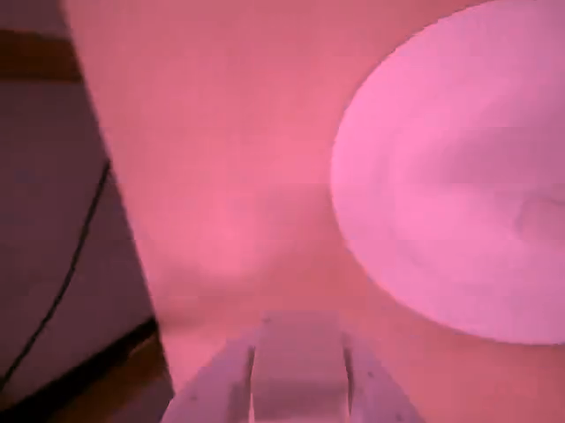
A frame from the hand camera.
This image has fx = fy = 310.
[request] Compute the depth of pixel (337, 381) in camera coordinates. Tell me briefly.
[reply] Roughly 0.086 m from the viewpoint.
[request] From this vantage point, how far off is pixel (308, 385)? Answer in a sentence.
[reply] It's 0.087 m away.
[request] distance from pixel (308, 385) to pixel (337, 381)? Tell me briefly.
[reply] About 0.008 m, straight-line.
